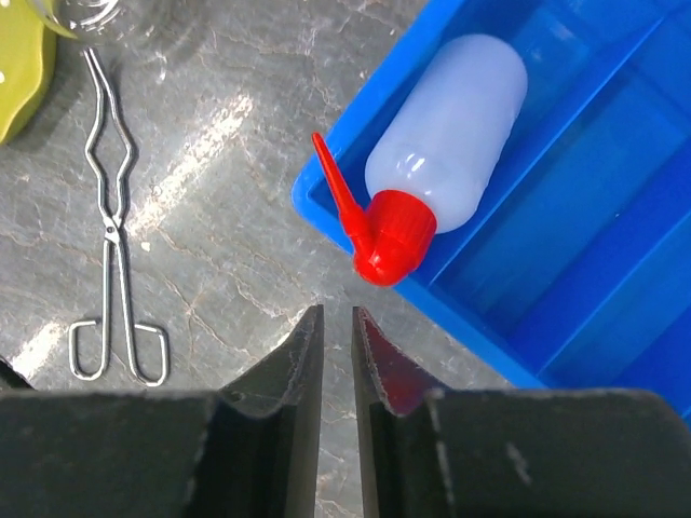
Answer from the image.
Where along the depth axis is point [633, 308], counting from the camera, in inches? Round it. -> 11 inches
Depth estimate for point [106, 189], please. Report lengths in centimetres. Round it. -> 30 centimetres
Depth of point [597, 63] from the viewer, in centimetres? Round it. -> 24 centimetres
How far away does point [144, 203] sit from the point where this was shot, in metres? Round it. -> 0.30 metres
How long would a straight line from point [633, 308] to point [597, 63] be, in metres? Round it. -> 0.16 metres
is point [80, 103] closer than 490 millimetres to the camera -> yes
